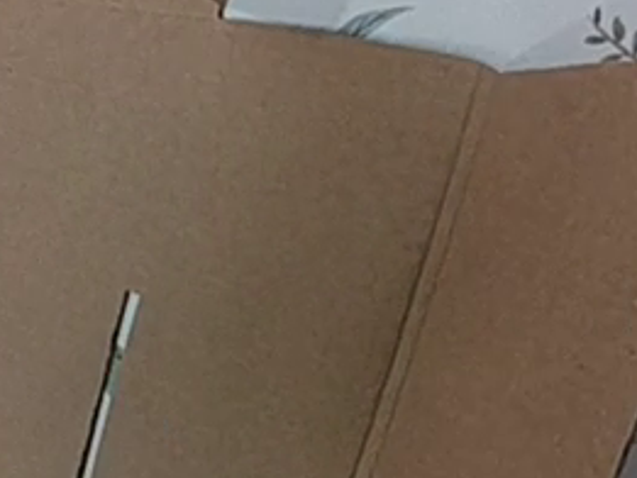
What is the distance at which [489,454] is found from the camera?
3.89 inches

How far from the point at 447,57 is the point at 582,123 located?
1.71 inches

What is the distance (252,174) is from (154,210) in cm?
2.5

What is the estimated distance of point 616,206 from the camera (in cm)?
9.1

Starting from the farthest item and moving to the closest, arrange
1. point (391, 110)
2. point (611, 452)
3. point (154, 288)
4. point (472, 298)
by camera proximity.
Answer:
point (154, 288) → point (391, 110) → point (472, 298) → point (611, 452)

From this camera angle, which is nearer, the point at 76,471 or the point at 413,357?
the point at 413,357

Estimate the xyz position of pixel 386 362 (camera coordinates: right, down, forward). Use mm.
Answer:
(12, 21, 140)

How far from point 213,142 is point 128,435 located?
0.208 ft

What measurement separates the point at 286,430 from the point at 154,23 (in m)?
0.094

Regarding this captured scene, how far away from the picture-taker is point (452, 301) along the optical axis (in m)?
0.128

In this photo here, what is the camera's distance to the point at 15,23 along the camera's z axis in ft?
0.680

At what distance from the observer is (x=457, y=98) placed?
0.139m

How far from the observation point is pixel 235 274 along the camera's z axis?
0.521ft

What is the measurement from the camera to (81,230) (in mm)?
183

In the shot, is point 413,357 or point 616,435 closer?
point 616,435

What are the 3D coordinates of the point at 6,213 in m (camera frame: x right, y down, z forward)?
(-0.078, -0.007, 0.198)

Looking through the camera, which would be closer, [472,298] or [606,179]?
[606,179]

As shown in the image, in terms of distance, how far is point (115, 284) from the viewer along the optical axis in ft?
0.576

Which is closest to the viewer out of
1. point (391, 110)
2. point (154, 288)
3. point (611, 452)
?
point (611, 452)

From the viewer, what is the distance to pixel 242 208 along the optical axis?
0.160 metres

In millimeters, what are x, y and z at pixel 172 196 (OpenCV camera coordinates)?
(-30, -9, 170)
